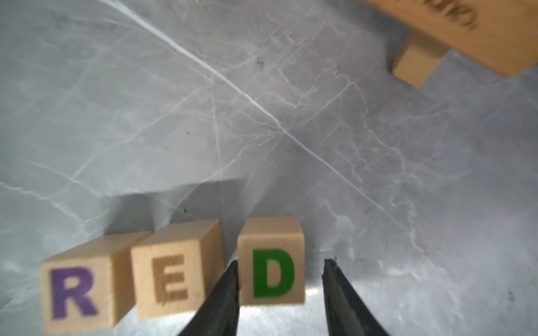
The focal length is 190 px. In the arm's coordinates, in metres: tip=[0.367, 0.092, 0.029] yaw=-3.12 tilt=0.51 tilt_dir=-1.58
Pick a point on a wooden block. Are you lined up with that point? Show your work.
Wooden block: at (271, 237)
Going straight down, the gripper lands at: (278, 270)
Offset right in the image ≈ -0.004 m
Offset up in the image ≈ 0.020 m
Image right, in the arm's axes = (cos(yaw), sin(yaw)) = (cos(-3.12), sin(-3.12)) = (-1.000, -0.022)
Image up, in the arm's axes = (-sin(yaw), cos(yaw)) = (0.022, -1.000)
Move = offset right × image right + offset up × image up = -0.004 × (-1.000, -0.022) + 0.020 × (0.022, -1.000) = (0.004, -0.020) m
New position = tip + move = (0.367, 0.092) + (0.004, -0.020) = (0.371, 0.072) m
Length of the move = √(0.004² + (-0.020)²) = 0.02040 m
Lined up (within 0.02 m)? 0.02040 ≥ 0.02, so no
